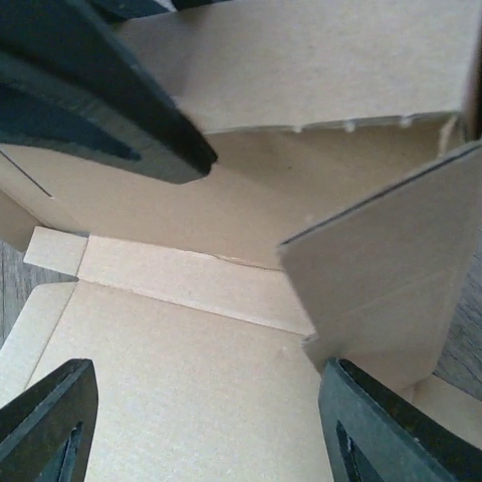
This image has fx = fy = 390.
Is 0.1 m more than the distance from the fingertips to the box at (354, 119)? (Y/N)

Y

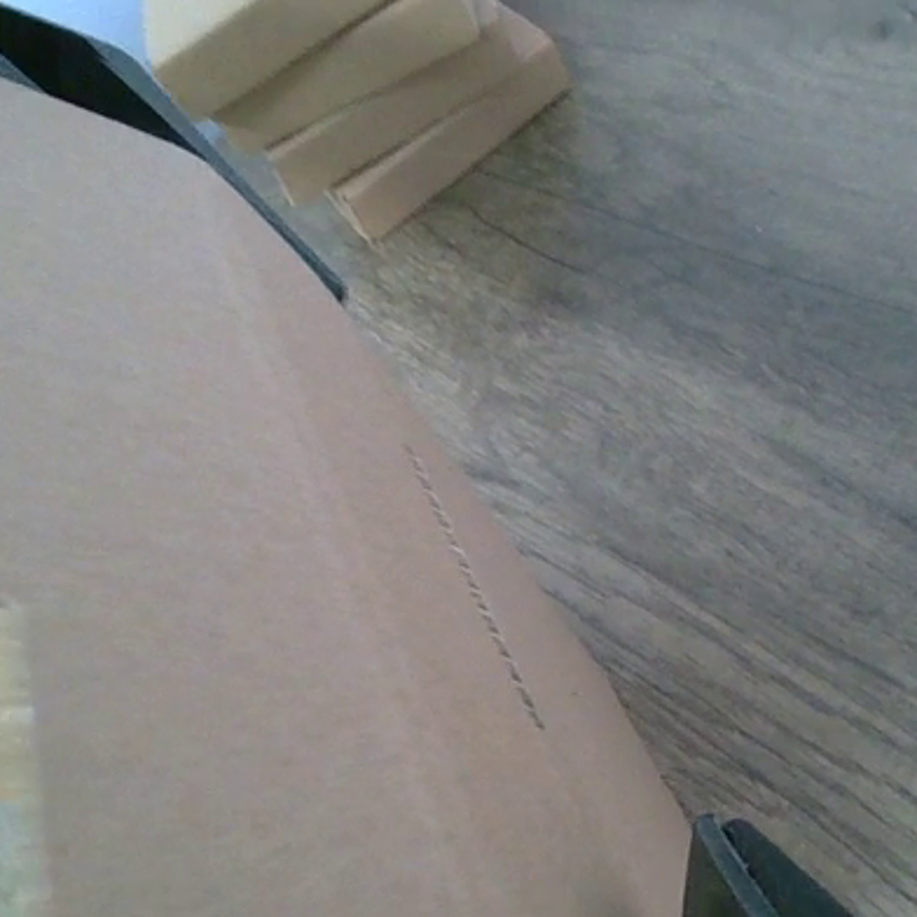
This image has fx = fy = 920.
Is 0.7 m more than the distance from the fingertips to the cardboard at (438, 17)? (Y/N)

Y

